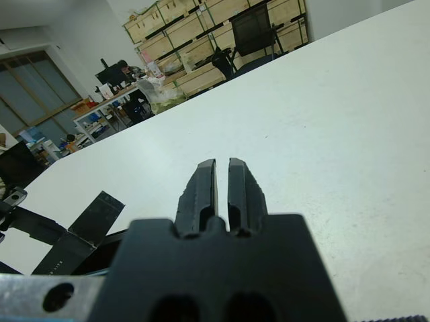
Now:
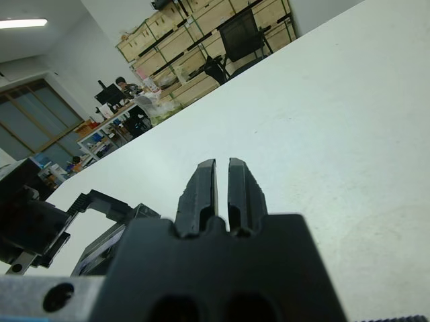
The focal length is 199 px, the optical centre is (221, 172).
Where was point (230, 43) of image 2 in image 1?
[240, 36]
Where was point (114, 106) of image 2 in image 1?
[115, 88]
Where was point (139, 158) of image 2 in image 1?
[138, 147]
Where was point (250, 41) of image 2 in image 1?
[261, 37]
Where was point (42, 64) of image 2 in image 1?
[45, 36]
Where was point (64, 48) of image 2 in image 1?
[69, 21]
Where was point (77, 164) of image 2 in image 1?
[71, 142]
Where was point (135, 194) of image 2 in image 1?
[130, 185]
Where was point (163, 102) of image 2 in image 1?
[166, 89]
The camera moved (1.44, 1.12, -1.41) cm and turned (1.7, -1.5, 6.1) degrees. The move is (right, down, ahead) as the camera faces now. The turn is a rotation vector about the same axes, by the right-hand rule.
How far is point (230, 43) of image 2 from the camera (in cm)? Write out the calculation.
In image 1: (240, 36)
Lens distortion: small
Corrected for the turn = (240, 36) rotated by (-1.7, 1.5, -6.1) degrees = (231, 43)
Disparity in x = 231 − 230 = 1 px, too small to triangulate
Estimated depth ≈ 225.4 cm
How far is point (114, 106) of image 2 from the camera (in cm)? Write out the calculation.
In image 1: (115, 88)
Lens distortion: small
Corrected for the turn = (115, 88) rotated by (-1.7, 1.5, -6.1) degrees = (115, 107)
Disparity in x = 115 − 114 = 1 px, too small to triangulate
Estimated depth ≈ 348.3 cm
